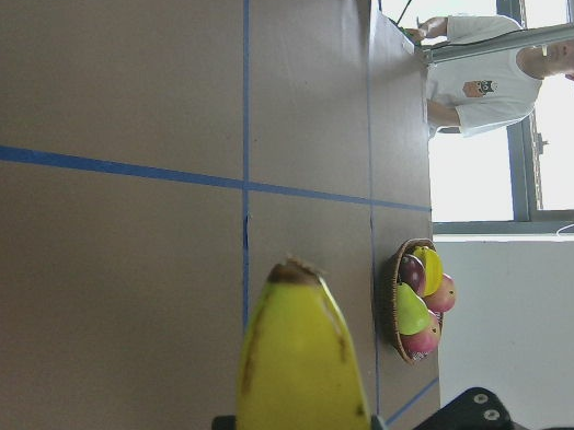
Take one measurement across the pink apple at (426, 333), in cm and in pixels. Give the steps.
Physical size ≈ 7.6 cm
Opposite edges: (408, 350), (438, 324)
Size in the image = √((438 - 408)² + (350 - 324)²) = 40 px
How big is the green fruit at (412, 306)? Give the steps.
Physical size ≈ 7.5 cm
Opposite edges: (411, 288), (414, 333)
Size in the image = √((414 - 411)² + (333 - 288)²) = 45 px
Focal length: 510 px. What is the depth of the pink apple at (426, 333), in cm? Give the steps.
Distance from the camera = focal length × physical size / size in the image = 510 × 7.6 / 40 = 96.9 cm
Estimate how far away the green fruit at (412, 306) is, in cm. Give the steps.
Distance from the camera = focal length × physical size / size in the image = 510 × 7.5 / 45 = 85.0 cm
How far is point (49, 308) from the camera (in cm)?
37.6
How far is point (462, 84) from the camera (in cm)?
222.4
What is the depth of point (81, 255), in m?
0.403
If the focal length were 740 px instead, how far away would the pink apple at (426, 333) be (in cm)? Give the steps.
Distance from the camera = focal length × physical size / size in the image = 740 × 7.6 / 40 = 140.6 cm
